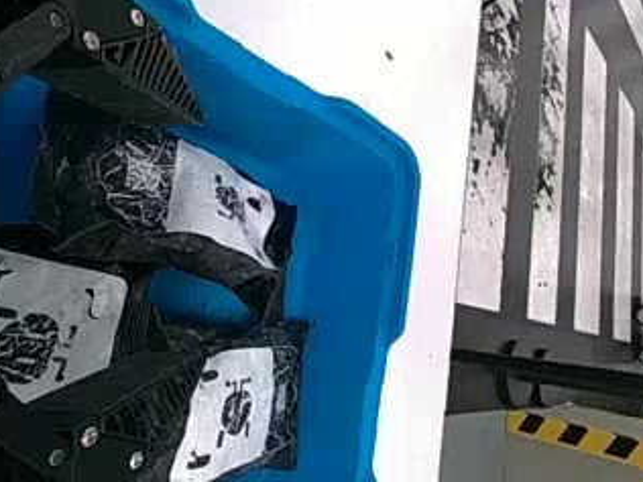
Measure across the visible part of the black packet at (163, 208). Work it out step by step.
True size: about 12.5 cm
Opposite edges: (38, 165), (290, 252)
Size in the image = sqrt((290 - 38)^2 + (252 - 165)^2) = 267 px
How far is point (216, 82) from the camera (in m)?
0.207
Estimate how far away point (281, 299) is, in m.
0.252
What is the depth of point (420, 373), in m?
0.399
